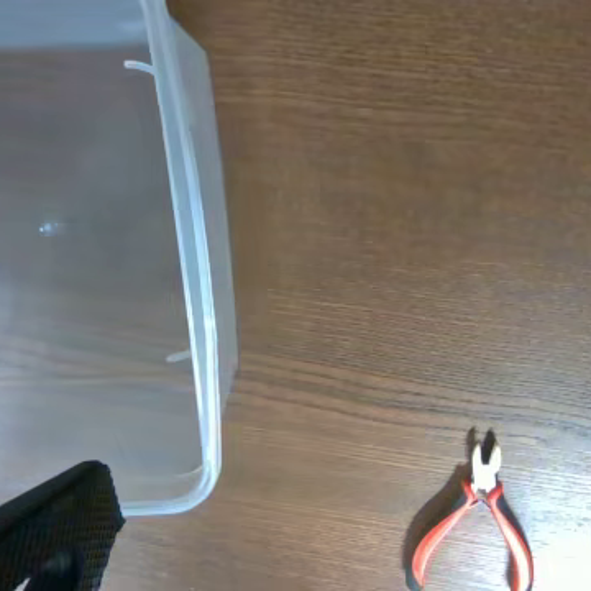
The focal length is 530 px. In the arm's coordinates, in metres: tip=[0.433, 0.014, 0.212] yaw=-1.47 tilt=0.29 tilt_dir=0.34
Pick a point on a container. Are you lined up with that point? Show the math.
Container: pixel (41, 350)
Going straight down, the gripper lands at: (396, 297)
Gap right in the picture ≈ -0.227 m
Gap up in the picture ≈ -0.039 m
Picture right, in the arm's axes = (cos(yaw), sin(yaw)) = (cos(-1.47), sin(-1.47)) = (0.101, -0.995)
Picture up, in the arm's axes = (-sin(yaw), cos(yaw)) = (0.995, 0.101)
Move = gap right × picture right + gap up × picture up = -0.227 × (0.101, -0.995) + (-0.039) × (0.995, 0.101) = (-0.062, 0.222) m
Goal = tip + move = (0.433, 0.014) + (-0.062, 0.222) = (0.371, 0.236) m
Distance to move = √((-0.062)² + 0.222²) = 0.230 m
Lined up (within 0.02 m)? 0.230 ≥ 0.02, so no
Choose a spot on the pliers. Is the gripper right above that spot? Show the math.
Pliers: pixel (483, 490)
Going straight down, the gripper lands at: (396, 297)
Gap right in the picture ≈ 0.054 m
Gap up in the picture ≈ -0.117 m
Picture right, in the arm's axes = (cos(yaw), sin(yaw)) = (cos(-1.47), sin(-1.47)) = (0.101, -0.995)
Picture up, in the arm's axes = (-sin(yaw), cos(yaw)) = (0.995, 0.101)
Move = gap right × picture right + gap up × picture up = 0.054 × (0.101, -0.995) + (-0.117) × (0.995, 0.101) = (-0.111, -0.066) m
Goal = tip + move = (0.433, 0.014) + (-0.111, -0.066) = (0.322, -0.052) m
Distance to move = √((-0.111)² + (-0.066)²) = 0.129 m
Lined up (within 0.02 m)? 0.129 ≥ 0.02, so no
